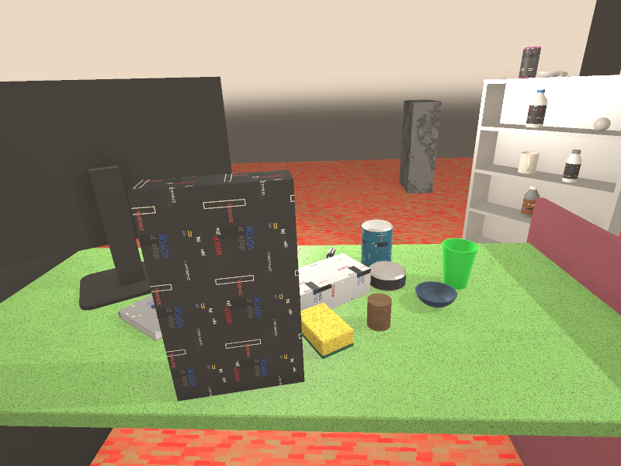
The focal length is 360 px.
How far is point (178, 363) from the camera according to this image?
1.640 ft

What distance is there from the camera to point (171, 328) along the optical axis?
478mm

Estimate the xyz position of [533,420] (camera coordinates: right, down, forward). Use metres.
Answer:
(0.299, 0.251, 0.476)

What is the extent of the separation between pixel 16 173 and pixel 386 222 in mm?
776

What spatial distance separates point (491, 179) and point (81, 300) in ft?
6.136

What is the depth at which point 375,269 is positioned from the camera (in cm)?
80.1

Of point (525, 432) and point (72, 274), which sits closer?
point (525, 432)

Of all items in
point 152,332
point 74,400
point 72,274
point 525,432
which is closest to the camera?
point 525,432

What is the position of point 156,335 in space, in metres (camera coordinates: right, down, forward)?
(-0.284, 0.189, 0.654)

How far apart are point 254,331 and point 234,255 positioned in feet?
0.400

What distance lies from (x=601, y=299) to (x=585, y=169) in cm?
106.7

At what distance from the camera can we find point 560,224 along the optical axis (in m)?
0.850

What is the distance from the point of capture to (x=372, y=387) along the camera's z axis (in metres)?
0.537

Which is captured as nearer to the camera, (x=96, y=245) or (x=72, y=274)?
(x=96, y=245)

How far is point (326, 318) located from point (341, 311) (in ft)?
0.285

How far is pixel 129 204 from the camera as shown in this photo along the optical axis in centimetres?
80.1

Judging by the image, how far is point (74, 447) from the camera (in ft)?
3.321

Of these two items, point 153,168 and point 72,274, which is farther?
point 72,274

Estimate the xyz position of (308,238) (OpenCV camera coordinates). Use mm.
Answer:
(-14, 43, 2607)

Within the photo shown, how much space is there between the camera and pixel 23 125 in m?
0.666

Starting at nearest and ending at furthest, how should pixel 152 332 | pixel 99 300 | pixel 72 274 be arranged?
1. pixel 152 332
2. pixel 99 300
3. pixel 72 274

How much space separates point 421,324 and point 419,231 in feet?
6.826

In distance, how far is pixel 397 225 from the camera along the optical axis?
9.135 feet
